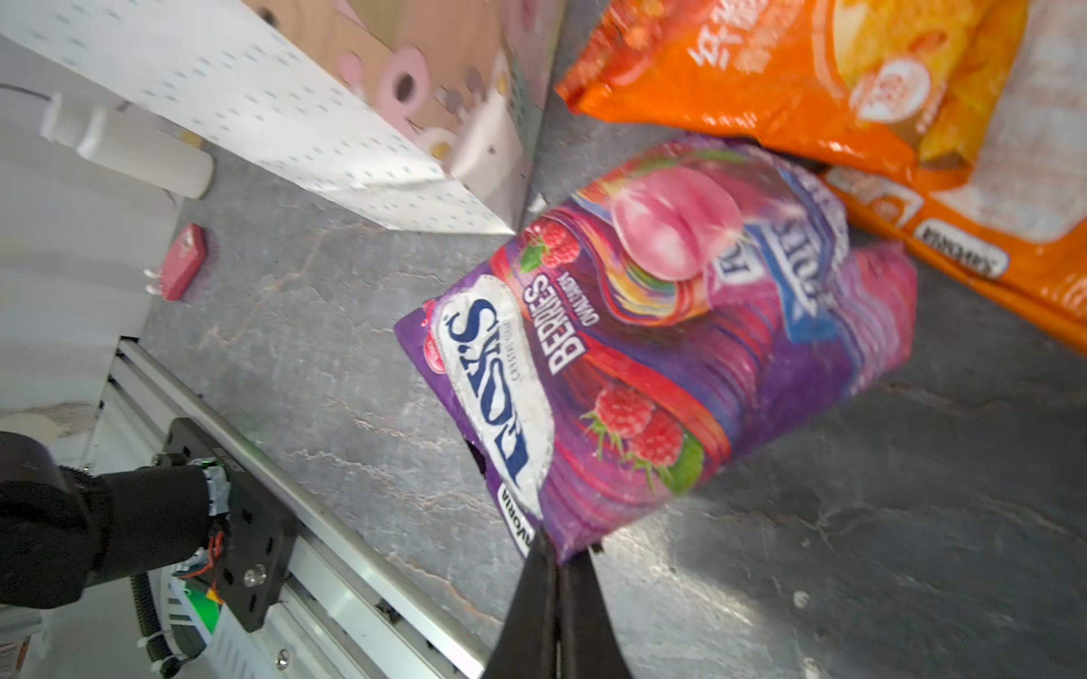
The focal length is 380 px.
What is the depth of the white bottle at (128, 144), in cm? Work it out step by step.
Physical size: about 5.0 cm
Endpoints: (117, 171), (138, 121)
Apparent size = sqrt((138 - 117)^2 + (171 - 121)^2) = 54 px
Distance from the camera = focal length * physical size / apparent size = 380 * 5.0 / 54 = 35.2 cm
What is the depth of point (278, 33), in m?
0.11
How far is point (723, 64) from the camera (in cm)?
14.2
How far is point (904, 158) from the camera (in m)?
0.11
